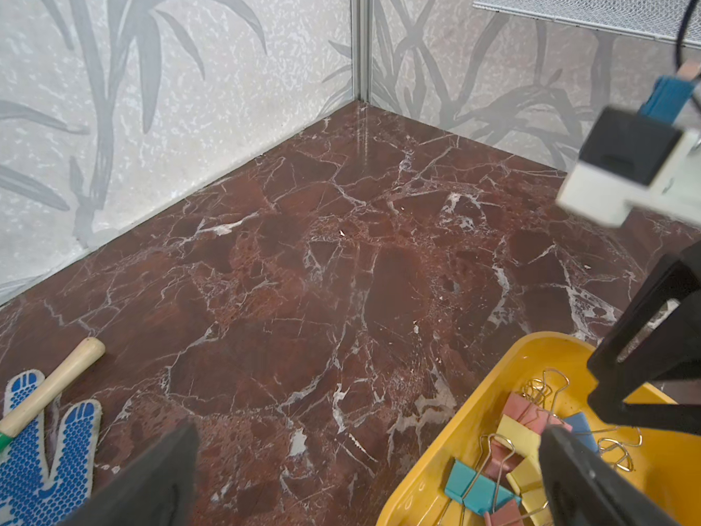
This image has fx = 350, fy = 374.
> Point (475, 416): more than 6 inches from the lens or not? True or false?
true
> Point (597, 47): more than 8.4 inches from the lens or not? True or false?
true
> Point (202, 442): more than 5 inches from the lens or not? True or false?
true
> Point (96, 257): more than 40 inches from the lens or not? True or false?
false
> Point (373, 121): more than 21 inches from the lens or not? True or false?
true
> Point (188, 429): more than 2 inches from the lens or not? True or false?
true
